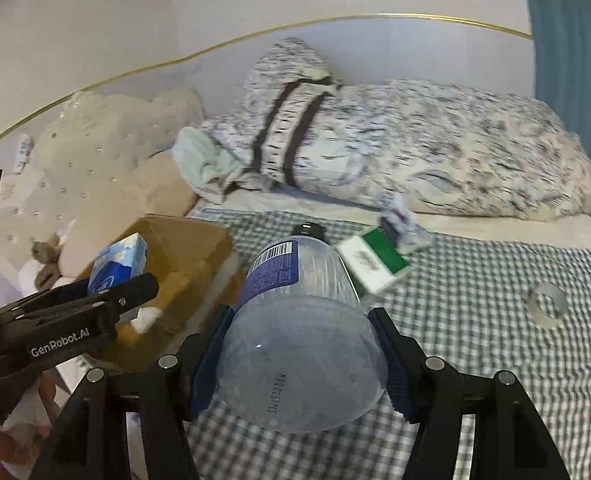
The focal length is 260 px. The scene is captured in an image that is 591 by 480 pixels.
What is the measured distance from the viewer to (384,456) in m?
0.210

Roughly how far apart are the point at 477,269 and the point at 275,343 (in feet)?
1.553

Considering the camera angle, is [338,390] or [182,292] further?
[182,292]

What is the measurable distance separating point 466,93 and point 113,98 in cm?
161.0

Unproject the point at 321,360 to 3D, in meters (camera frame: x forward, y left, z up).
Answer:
(0.080, -0.008, -0.039)

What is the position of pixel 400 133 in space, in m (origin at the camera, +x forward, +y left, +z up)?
(0.552, -0.244, 0.252)

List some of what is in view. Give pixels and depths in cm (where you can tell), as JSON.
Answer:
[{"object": "tape ring", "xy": [546, 301]}, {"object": "checked blanket", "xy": [494, 297], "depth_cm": 34.6}, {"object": "plastic bottle", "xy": [297, 323], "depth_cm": 8.2}]

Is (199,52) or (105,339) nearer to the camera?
(105,339)

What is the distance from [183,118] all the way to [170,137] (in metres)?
0.173

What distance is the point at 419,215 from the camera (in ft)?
1.850

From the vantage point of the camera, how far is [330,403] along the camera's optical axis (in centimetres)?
8.3

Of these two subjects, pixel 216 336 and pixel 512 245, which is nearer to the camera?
pixel 216 336

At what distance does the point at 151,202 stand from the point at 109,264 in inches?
22.08

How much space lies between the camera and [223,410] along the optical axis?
0.283 metres

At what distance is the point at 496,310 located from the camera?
327 millimetres

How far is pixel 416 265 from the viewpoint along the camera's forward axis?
1.456 feet

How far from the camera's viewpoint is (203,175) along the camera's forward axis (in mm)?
734

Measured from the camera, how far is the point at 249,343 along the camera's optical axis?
0.082 metres
